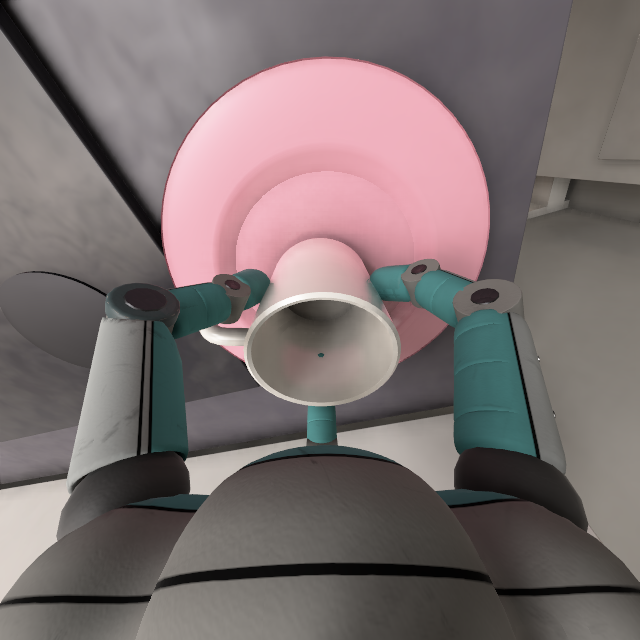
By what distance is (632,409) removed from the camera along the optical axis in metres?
0.36

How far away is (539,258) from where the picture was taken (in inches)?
28.26

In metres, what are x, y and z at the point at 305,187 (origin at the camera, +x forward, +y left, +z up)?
(0.166, 0.011, 0.097)

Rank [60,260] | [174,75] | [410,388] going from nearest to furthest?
1. [174,75]
2. [60,260]
3. [410,388]

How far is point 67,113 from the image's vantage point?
138 millimetres

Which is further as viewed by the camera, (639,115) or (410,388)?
(639,115)

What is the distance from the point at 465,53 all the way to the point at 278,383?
0.739ft

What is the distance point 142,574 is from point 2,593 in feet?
1.86

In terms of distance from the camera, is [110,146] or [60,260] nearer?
[110,146]

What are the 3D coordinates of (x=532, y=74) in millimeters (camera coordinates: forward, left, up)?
(137, -128, 148)

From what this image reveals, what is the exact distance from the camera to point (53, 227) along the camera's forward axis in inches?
6.81

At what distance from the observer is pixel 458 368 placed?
0.08 meters

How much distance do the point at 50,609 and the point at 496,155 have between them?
0.847 ft

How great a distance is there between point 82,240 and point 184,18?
16.1 centimetres

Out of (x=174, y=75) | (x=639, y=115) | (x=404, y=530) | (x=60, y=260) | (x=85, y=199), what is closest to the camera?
(x=404, y=530)

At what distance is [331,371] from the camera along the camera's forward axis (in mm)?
170

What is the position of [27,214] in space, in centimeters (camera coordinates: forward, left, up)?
(16.7, 21.5, 7.7)

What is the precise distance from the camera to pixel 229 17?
12.4 centimetres

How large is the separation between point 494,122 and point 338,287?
0.532ft

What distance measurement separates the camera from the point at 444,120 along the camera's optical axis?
0.446 feet

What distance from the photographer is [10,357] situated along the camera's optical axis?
251 millimetres

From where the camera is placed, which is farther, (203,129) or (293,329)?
(293,329)

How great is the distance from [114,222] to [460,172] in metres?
0.25
